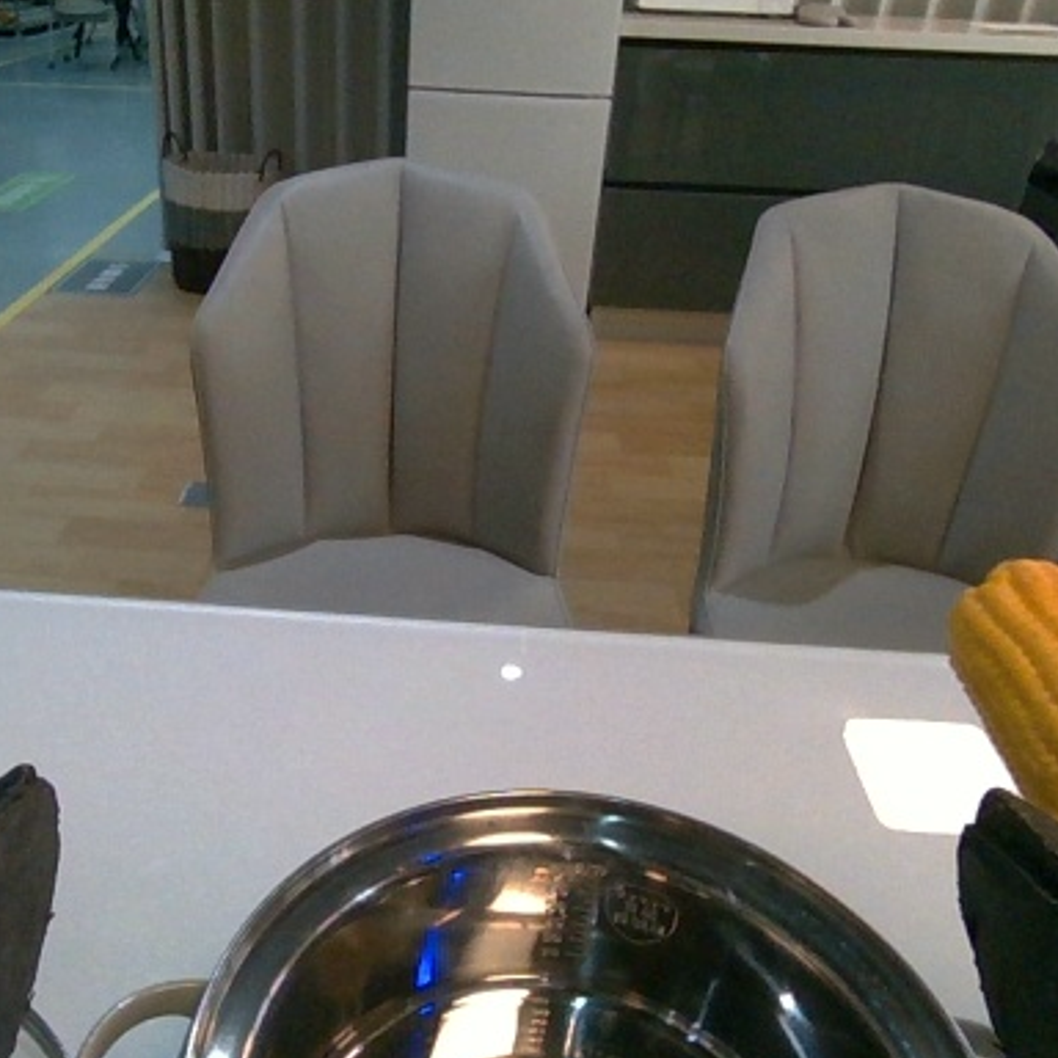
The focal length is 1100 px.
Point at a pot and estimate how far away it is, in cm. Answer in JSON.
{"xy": [626, 814], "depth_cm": 41.8}
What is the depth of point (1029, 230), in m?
1.195
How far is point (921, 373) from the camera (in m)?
1.264
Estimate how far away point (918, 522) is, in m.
1.351
